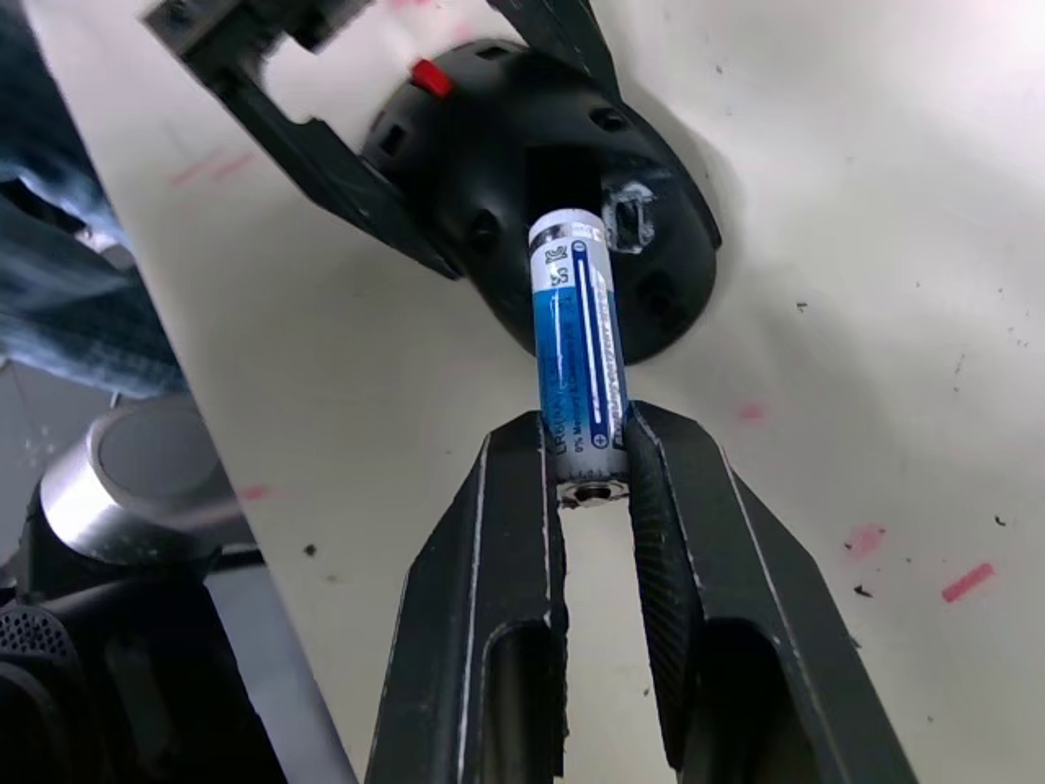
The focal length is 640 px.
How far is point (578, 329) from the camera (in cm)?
10.1
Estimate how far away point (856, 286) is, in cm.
15.5
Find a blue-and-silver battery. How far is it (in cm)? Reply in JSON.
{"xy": [575, 309], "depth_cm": 10.3}
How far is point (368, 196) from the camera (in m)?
0.16
